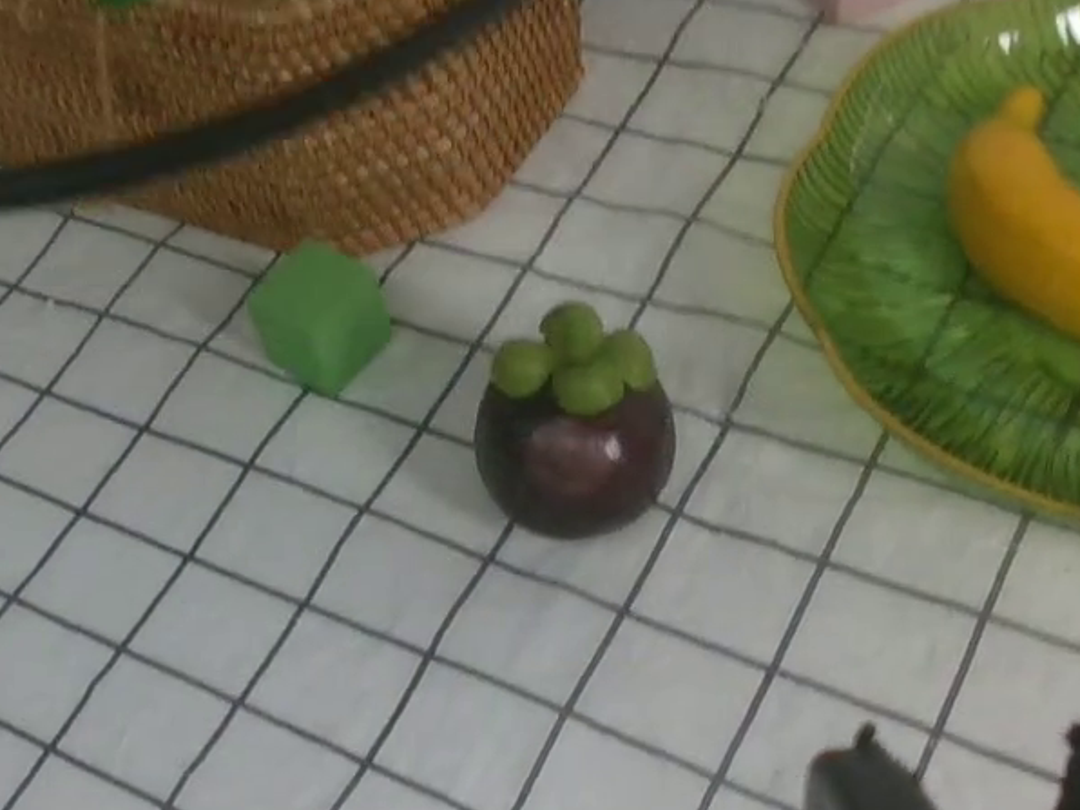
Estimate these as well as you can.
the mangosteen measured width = 6 centimetres.
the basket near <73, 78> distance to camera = 63 centimetres.
